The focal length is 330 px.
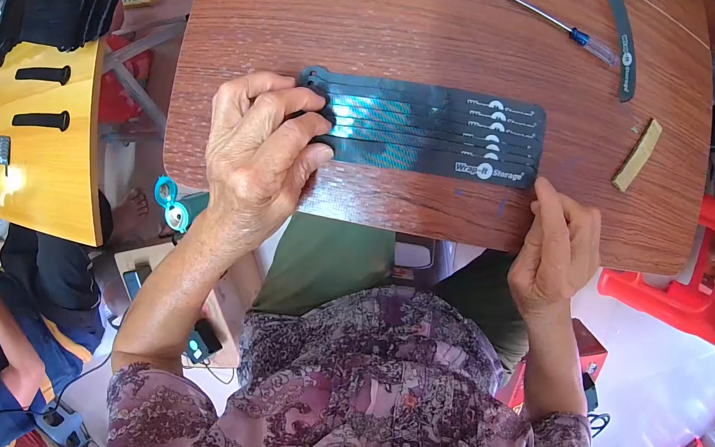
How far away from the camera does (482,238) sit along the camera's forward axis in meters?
0.263

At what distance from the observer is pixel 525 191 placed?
0.247 metres

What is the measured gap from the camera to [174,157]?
267 millimetres

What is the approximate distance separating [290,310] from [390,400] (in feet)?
0.575

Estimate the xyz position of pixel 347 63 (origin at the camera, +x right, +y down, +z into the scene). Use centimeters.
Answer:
(-0.8, -12.5, 24.2)

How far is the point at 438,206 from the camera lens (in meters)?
0.261

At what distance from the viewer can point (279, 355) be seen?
341 mm

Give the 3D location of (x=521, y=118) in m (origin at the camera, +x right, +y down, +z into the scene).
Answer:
(0.131, -0.081, 0.233)

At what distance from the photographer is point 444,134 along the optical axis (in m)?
0.241

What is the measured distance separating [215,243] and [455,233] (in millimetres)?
187

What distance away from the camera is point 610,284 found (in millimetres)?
753

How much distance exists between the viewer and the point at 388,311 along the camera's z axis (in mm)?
346

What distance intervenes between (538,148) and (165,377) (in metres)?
0.370

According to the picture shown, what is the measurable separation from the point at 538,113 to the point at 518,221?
91 millimetres

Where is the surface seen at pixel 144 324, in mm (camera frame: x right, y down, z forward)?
(-194, 97, 252)

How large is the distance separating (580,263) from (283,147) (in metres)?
0.226

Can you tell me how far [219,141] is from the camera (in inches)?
7.61

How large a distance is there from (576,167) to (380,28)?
0.205 meters
